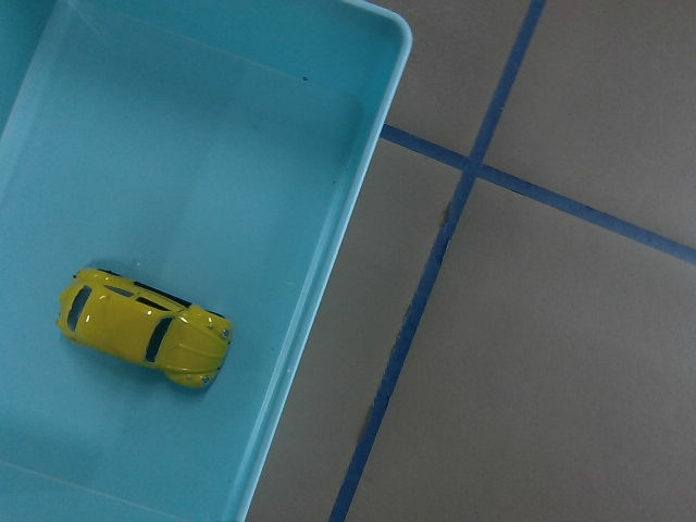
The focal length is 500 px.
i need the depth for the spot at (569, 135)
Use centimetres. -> 36.3 cm from the camera.
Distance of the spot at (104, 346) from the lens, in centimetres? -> Its depth is about 29.5 cm.
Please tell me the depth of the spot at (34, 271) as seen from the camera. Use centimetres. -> It's about 33.2 cm away.
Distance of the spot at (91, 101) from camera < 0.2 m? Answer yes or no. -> No
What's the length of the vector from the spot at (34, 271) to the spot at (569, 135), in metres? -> Straight line: 0.381 m.
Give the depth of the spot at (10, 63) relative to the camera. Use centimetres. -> 32.3 cm from the camera.
